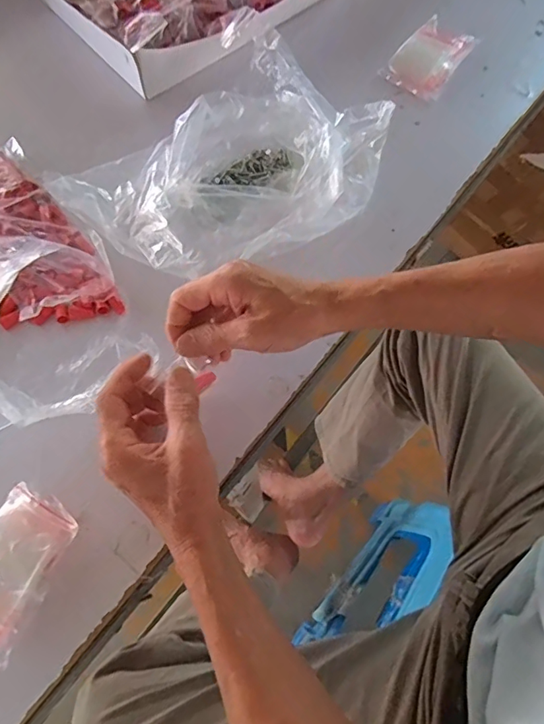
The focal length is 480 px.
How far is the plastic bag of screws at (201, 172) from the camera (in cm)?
48.4
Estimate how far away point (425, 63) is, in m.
0.558
